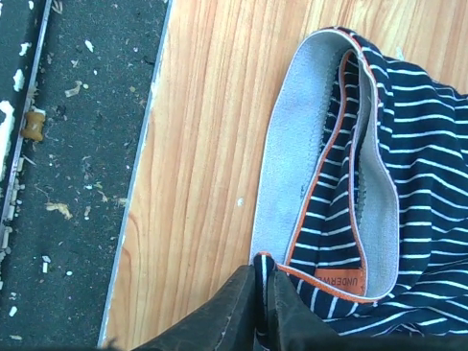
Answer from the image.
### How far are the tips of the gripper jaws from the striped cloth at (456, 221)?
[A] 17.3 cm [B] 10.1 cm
B

